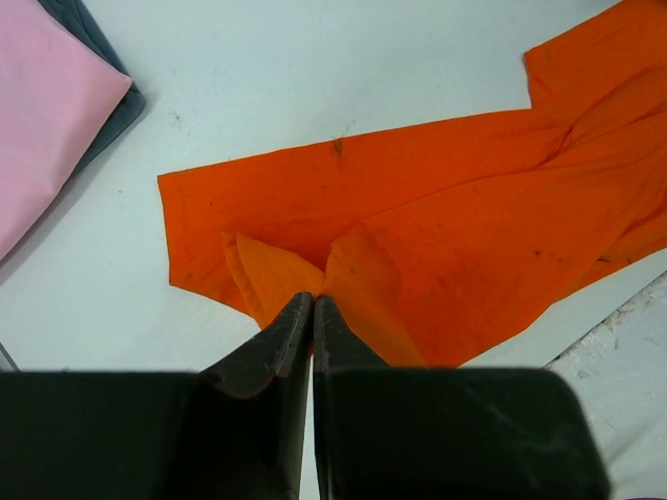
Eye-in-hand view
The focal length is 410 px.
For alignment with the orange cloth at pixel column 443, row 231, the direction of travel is right.
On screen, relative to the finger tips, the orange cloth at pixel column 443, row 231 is higher.
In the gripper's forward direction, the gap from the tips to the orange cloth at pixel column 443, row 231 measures 174 mm.
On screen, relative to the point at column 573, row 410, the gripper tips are higher.
